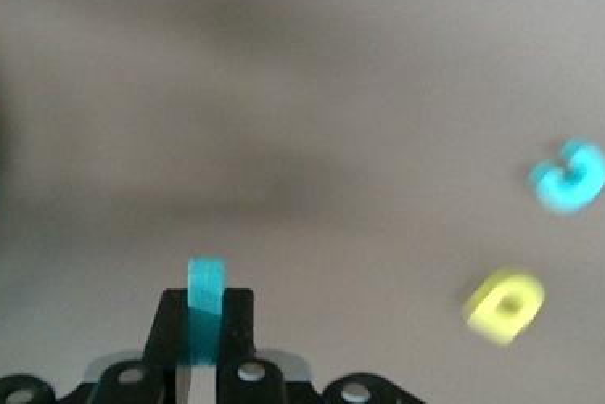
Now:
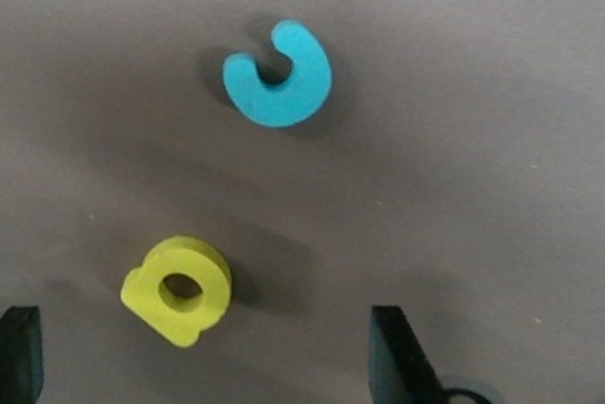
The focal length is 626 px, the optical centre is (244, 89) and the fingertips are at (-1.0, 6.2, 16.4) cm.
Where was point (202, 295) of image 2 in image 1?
[522, 306]
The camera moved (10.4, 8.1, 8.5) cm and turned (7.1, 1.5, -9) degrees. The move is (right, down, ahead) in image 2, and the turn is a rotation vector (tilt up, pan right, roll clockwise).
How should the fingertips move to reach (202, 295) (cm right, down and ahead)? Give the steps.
In image 1: (522, 306)
Lens distortion: small
Without the rotation = (522, 306) rotated by (-7.1, -1.5, 9) degrees = (473, 437)
Parallax in x = 473 - 202 = 271 px
Pixels from centre = 473 - 244 = 229 px
Depth = (focal length * move right - pixels from centre * move ahead) / parallax = (626 * 10.4 - 229 * 8.5) / 271 = (6510.4 - 1946.5) / 271 = 4563.9 / 271 = 16.8 cm
Right of the camera = (x - centre x) * depth / focal length = (202 - 244) * 16.8 / 626 = -1.1 cm
Down from the camera = (y - centre y) * depth / focal length = (295 - 89) * 16.8 / 626 = 5.5 cm
From the fingertips = (right, down, depth) - fingertips = (-1.1, 5.5, 16.8) - (-1.0, 6.2, 16.4) = (-0.1, -0.7, 0.4) cm
Between the fingers? yes
